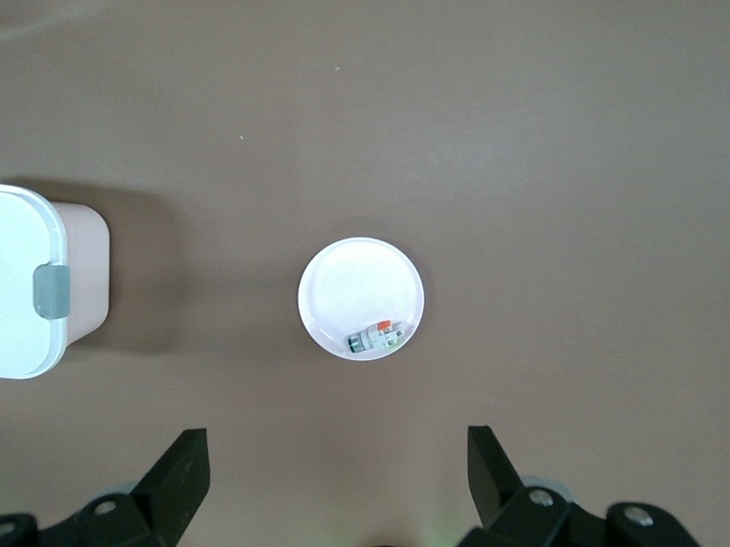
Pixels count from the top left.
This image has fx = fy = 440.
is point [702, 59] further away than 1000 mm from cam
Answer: No.
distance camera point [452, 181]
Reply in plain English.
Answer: Point [452, 181] lies at roughly 632 mm from the camera.
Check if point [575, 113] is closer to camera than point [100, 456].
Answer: Yes.
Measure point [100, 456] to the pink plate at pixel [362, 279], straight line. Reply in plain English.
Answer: The real-world distance between point [100, 456] and the pink plate at pixel [362, 279] is approximately 526 mm.
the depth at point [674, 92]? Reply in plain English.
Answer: Measured from the camera, point [674, 92] is 601 mm away.
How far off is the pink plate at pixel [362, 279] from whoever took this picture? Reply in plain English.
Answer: The camera's distance to the pink plate at pixel [362, 279] comes out to 656 mm.
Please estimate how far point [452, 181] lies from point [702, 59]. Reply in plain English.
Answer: The straight-line distance between point [452, 181] and point [702, 59] is 369 mm.
